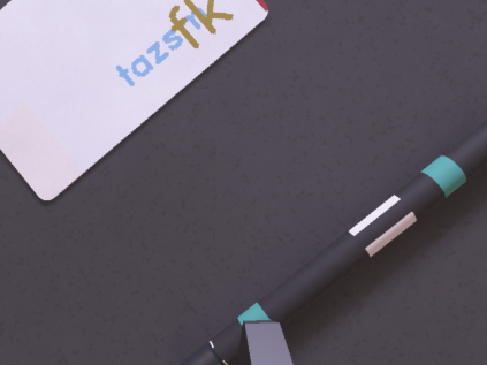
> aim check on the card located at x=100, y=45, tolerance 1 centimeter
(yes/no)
No.
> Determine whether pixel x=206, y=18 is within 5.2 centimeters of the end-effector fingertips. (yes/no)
No.
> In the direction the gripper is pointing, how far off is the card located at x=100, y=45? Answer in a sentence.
Measured along the approach axis, the fingertips are short of the card located at x=100, y=45 by 0.090 meters.
